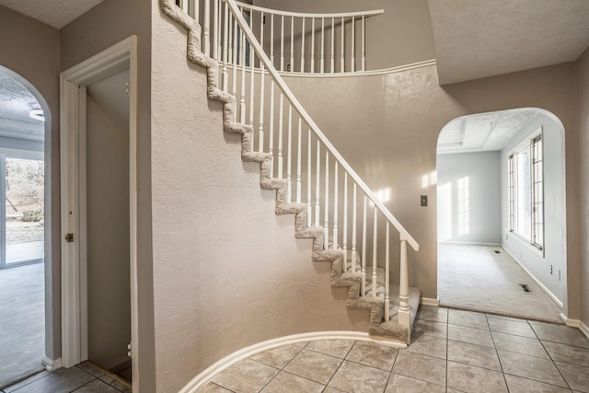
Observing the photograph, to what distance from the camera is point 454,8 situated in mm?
1881

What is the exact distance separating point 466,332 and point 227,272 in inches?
84.0

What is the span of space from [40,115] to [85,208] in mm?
2628

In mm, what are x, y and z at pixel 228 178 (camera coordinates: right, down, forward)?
(-441, -123, 1880)

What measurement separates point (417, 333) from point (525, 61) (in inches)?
103

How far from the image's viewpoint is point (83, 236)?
80.4 inches

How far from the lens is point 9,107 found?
13.0 ft

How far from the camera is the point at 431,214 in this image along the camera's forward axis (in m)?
3.06

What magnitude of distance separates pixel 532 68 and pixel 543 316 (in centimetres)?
239

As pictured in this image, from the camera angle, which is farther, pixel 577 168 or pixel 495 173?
pixel 495 173

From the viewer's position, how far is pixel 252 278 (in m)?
2.04

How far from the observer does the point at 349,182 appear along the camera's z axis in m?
3.28

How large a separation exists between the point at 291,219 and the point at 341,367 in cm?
110

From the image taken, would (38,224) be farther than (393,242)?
Yes

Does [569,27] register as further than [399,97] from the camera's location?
No

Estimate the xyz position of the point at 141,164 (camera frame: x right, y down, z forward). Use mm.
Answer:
(-821, -173, 1502)

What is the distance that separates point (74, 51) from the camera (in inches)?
75.2

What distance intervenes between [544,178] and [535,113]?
1.01 m

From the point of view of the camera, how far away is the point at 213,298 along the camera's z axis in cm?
179

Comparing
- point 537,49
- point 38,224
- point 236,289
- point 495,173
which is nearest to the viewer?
point 236,289

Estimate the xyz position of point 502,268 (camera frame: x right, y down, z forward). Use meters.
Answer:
(3.50, 1.21, 4.71)

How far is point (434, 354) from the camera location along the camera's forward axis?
6.88 feet

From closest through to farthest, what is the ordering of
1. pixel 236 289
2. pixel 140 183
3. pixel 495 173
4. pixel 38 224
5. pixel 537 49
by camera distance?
pixel 140 183 < pixel 236 289 < pixel 537 49 < pixel 38 224 < pixel 495 173
